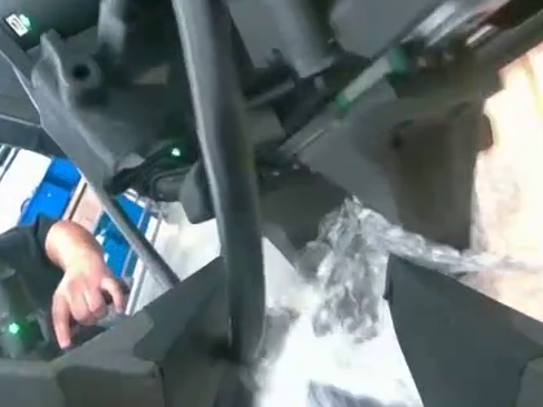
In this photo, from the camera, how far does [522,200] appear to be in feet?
0.775

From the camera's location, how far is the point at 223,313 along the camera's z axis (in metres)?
0.089

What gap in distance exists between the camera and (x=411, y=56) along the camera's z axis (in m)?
0.111

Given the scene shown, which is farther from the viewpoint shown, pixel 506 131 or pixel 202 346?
pixel 506 131

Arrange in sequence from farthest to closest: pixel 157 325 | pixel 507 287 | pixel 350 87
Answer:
pixel 507 287, pixel 350 87, pixel 157 325

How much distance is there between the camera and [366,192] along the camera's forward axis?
0.416 feet

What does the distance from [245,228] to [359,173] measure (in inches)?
2.41

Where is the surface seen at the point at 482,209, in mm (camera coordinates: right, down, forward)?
(130, 4, 257)

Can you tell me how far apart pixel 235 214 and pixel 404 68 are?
69 mm

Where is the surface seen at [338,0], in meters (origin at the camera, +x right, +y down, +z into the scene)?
(0.014, -0.041, 0.084)

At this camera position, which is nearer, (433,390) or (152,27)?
(433,390)

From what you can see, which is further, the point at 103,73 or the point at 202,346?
the point at 103,73

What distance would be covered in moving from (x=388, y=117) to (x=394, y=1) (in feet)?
0.132

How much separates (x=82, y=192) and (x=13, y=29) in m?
3.157

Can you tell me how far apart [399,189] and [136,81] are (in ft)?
0.279

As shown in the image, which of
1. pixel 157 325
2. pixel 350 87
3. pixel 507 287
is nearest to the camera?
pixel 157 325

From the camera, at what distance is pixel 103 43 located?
0.115m

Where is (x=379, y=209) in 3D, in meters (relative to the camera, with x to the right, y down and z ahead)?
(0.033, 0.002, 0.128)

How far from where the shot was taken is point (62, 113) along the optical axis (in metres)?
0.123

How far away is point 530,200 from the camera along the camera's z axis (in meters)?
0.232

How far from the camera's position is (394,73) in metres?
0.110

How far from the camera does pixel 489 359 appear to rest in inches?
2.58

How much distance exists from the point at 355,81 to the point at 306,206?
78 mm
